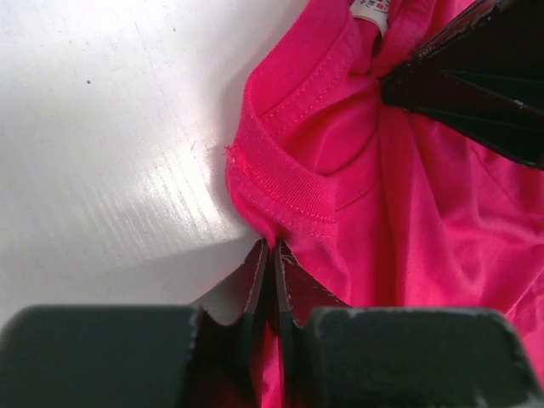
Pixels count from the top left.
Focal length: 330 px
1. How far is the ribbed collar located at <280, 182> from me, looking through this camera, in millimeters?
Somewhere near 141 millimetres.
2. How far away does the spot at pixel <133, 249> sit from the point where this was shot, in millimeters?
128 millimetres.
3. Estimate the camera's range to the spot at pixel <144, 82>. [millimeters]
The camera is 127 millimetres from the spot at pixel <144, 82>.
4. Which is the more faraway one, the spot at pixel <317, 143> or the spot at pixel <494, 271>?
That's the spot at pixel <494, 271>.
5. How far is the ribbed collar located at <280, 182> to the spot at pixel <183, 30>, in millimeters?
Straight line: 72 millimetres.
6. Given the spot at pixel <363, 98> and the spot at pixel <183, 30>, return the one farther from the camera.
The more distant is the spot at pixel <363, 98>.
